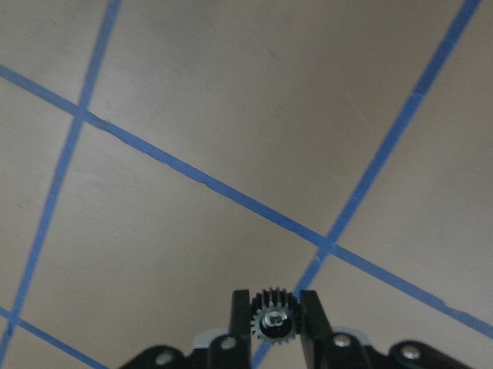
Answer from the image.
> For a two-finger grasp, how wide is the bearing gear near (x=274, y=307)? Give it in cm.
~1.7 cm.
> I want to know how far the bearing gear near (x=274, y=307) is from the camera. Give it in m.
~0.142 m.
